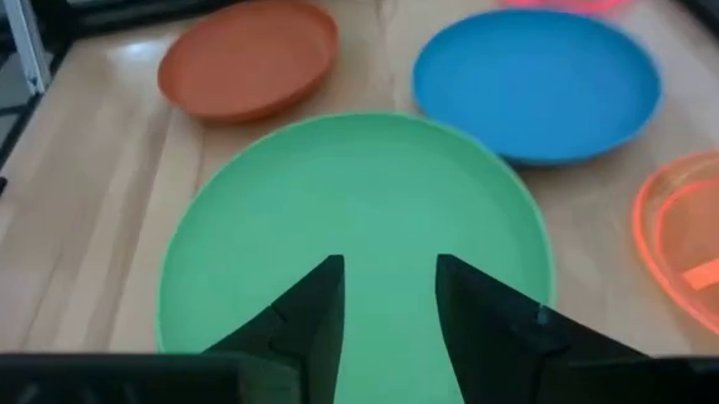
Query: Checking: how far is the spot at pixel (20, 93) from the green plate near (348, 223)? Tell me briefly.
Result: Best guess: 48.2cm.
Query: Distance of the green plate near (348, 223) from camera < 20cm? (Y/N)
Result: N
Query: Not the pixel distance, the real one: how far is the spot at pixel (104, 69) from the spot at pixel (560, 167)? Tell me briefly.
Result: 53.2cm
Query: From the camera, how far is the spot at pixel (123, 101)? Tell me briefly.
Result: I'd estimate 45.5cm.
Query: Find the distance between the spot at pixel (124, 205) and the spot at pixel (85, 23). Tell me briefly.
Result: Close to 34.9cm.
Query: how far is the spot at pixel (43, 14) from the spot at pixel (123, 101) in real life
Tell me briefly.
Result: 19.6cm
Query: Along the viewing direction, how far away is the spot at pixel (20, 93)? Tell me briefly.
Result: 49.1cm, roughly.
